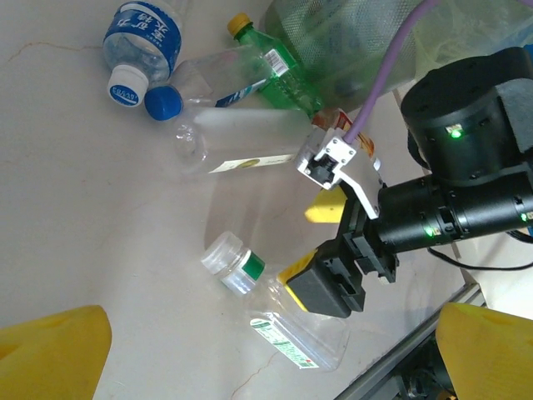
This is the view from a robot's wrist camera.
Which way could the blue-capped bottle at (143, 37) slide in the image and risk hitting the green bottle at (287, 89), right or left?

right

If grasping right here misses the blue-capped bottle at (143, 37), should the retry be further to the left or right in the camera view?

left

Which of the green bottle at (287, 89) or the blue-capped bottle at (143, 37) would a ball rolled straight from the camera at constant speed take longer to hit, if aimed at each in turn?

the green bottle

